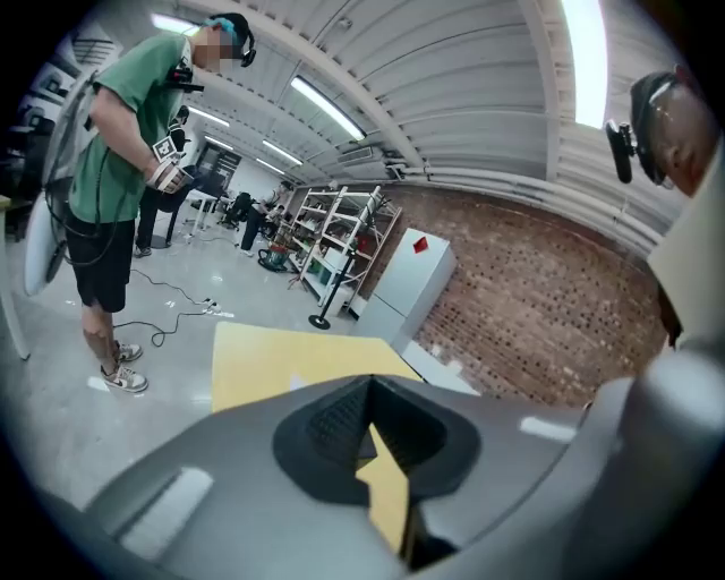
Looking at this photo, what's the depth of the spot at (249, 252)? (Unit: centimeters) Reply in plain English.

The camera is 299 cm from the spot at (249, 252).

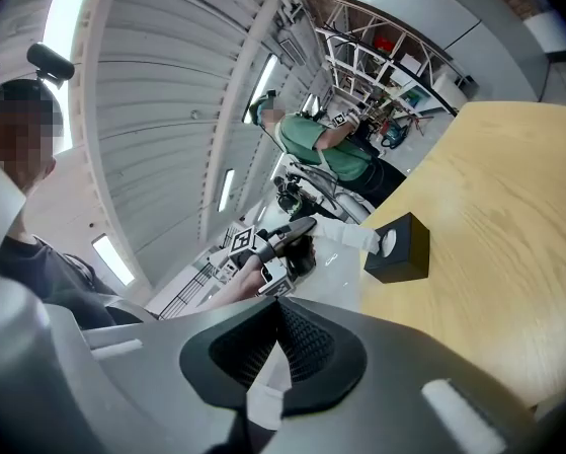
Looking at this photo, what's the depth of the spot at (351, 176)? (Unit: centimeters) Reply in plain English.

The camera is 83 cm from the spot at (351, 176).

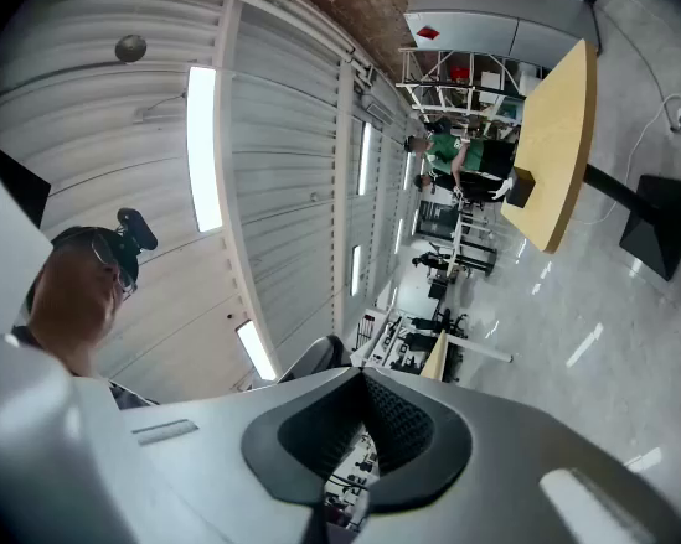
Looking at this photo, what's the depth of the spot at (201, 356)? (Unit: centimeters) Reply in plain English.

The camera is 172 cm from the spot at (201, 356).

